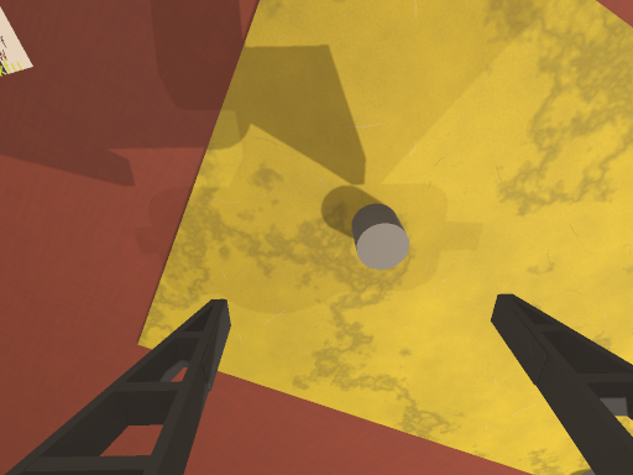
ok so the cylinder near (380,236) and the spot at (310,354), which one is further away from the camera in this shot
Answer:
The spot at (310,354), by depth.
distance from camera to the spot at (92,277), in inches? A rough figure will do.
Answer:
Its depth is about 7 inches.
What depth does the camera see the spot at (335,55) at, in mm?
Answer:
140 millimeters or so.
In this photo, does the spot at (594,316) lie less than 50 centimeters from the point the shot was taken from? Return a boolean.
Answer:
True
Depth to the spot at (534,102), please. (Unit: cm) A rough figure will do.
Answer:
Its depth is about 15 centimeters.
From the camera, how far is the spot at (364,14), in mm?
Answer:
It's roughly 134 millimeters from the lens.
